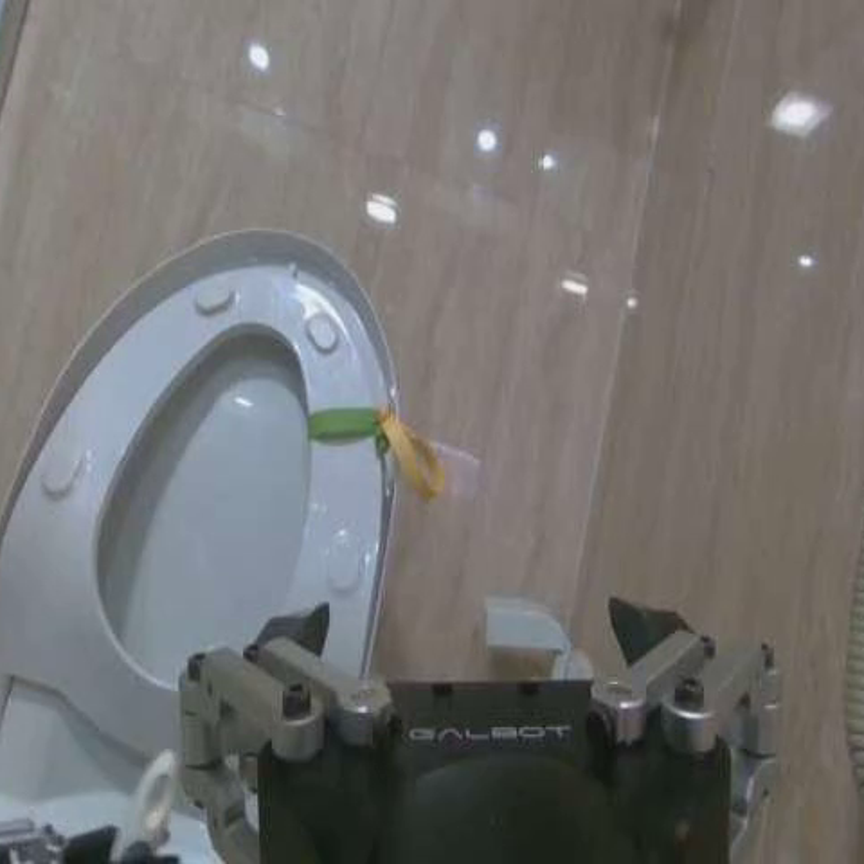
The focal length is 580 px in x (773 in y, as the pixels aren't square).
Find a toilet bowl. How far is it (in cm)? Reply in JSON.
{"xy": [179, 513], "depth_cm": 64.1}
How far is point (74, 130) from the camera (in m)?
0.945
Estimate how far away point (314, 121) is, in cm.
97.0
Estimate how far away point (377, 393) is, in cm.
65.0
